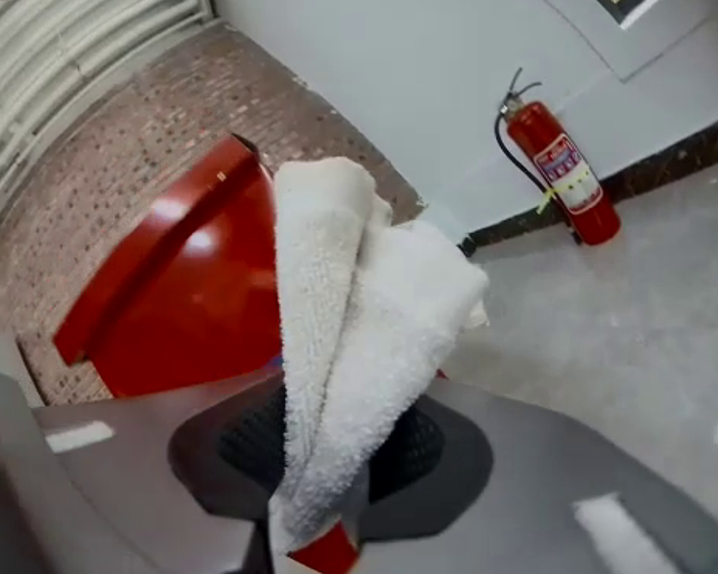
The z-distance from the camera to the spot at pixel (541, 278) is 24.6 inches.
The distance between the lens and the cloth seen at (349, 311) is 2.9 inches.
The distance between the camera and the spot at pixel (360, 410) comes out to 2.7 inches.
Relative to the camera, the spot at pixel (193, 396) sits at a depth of 2.5 inches.
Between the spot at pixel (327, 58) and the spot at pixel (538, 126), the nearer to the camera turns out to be the spot at pixel (538, 126).
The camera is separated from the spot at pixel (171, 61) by 34.8 inches.
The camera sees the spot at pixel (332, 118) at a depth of 45.7 inches.
